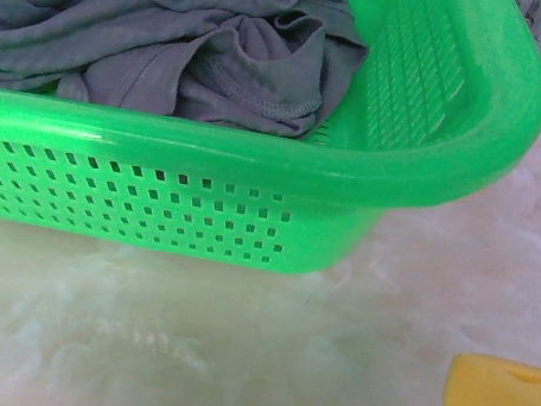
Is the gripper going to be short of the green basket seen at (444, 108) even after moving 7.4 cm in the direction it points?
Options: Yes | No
Yes
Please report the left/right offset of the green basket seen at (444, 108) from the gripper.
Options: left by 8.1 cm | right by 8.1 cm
right by 8.1 cm
